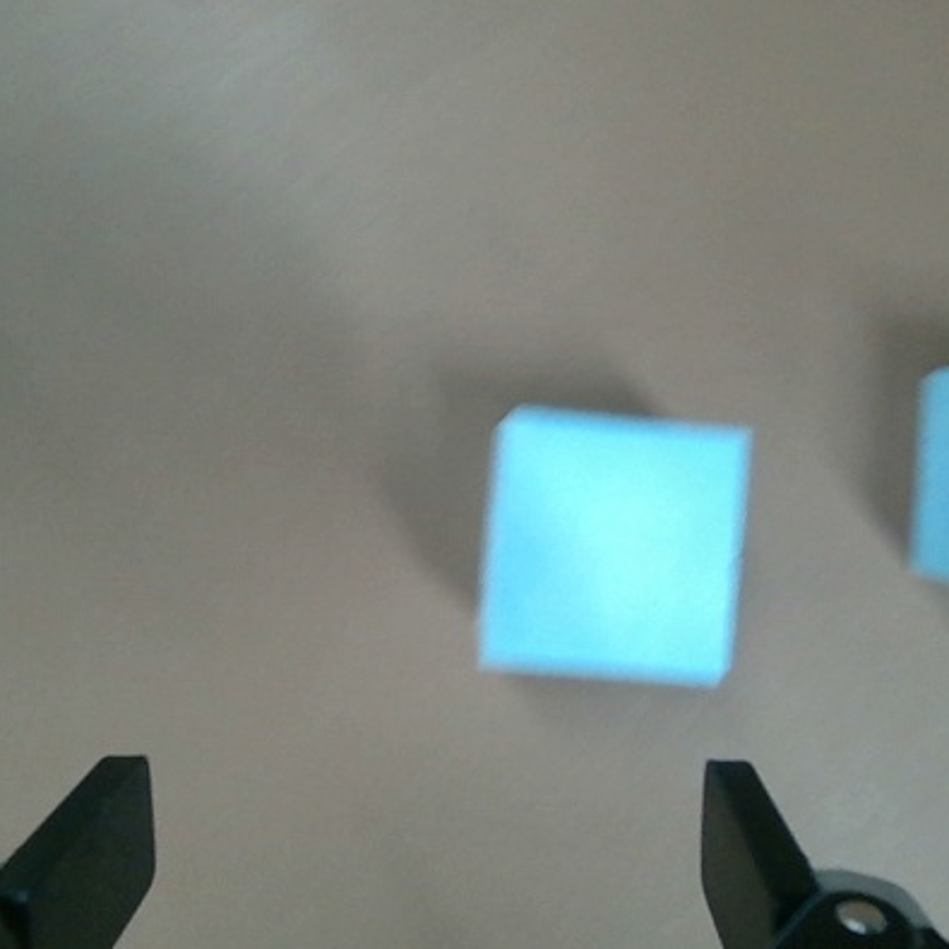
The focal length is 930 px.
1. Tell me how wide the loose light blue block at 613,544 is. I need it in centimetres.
Approximately 6.3 centimetres.
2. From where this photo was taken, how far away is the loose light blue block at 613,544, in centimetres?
It's 22.6 centimetres away.
